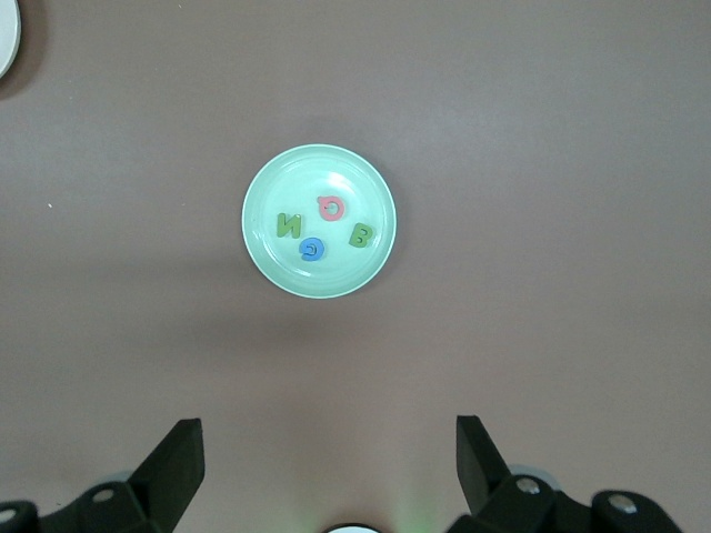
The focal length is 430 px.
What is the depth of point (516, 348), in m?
0.61
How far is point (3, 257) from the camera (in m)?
0.59
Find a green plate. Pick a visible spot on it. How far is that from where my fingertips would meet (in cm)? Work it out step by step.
Where the fingertips would meet: pixel (329, 424), depth ≈ 16.4 cm
Green plate: pixel (267, 250), depth ≈ 57.1 cm
Forward = object depth - fingertip depth = 57.1 - 16.4 = 40.7 cm
Right of the fingertips ≈ -11.0 cm
Down from the fingertips ≈ -8.4 cm
Total distance = sqrt(forward^2 + right^2 + down^2) = sqrt(40.7^2 + (-11.0)^2 + (-8.4)^2) = 43.0 cm
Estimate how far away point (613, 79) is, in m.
0.54
